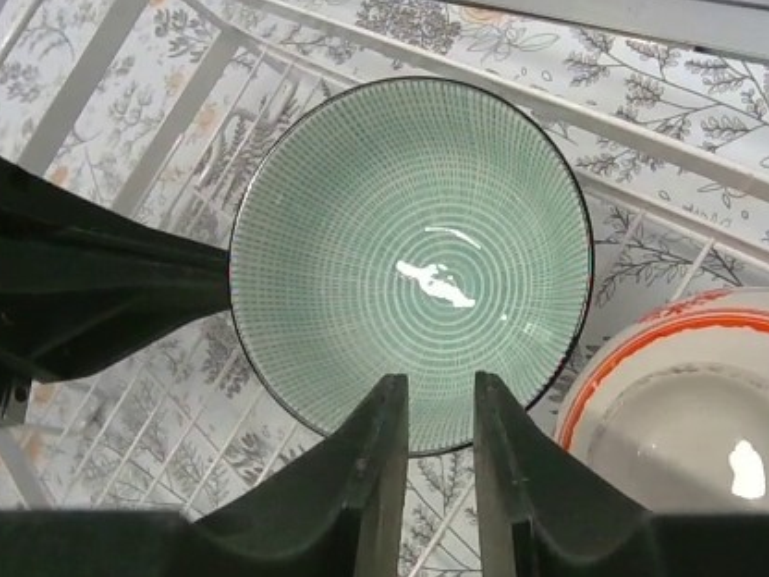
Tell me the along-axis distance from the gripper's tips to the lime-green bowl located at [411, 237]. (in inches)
Still 3.5 inches.
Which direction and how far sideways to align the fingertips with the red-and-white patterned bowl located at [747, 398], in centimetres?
6.2 centimetres right to line up with the red-and-white patterned bowl located at [747, 398].
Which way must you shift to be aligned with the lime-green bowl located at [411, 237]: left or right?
Going by the photo, left.
